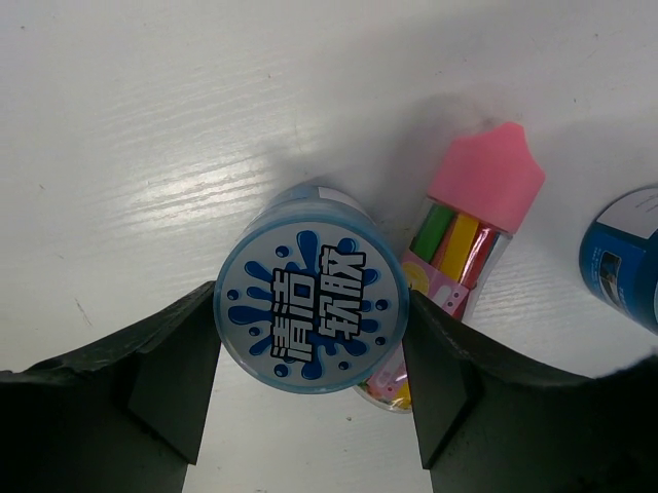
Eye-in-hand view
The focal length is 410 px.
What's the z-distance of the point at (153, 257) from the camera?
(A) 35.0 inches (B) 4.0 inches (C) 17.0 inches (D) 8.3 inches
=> D
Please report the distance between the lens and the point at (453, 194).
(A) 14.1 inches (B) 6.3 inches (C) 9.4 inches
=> B
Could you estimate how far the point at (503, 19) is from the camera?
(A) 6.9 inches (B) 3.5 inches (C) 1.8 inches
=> A
